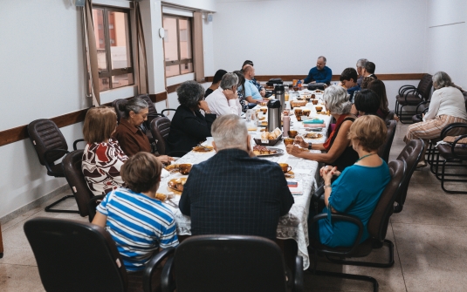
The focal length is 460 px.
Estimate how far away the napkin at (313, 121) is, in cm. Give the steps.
Edge pixels: (303, 121), (324, 121)
Real size ≈ 22.1 cm
Apparent size = 324 − 303 = 21 px
Depth = focal length × real size ÷ apparent size = 460 × 22.1 ÷ 21 = 484.1 cm
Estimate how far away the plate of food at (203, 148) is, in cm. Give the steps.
Edge pixels: (192, 149), (213, 148)
Real size ≈ 16.9 cm
Apparent size = √((213 − 192)² + (149 − 148)²) = 21 px
Depth = focal length × real size ÷ apparent size = 460 × 16.9 ÷ 21 = 370.2 cm
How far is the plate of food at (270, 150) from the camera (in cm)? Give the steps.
Edge pixels: (253, 150), (283, 150)
Real size ≈ 22.7 cm
Apparent size = 283 − 253 = 30 px
Depth = focal length × real size ÷ apparent size = 460 × 22.7 ÷ 30 = 348.1 cm
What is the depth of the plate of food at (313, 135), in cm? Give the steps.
Edge pixels: (304, 135), (322, 135)
Real size ≈ 16.8 cm
Apparent size = 322 − 304 = 18 px
Depth = focal length × real size ÷ apparent size = 460 × 16.8 ÷ 18 = 429.3 cm
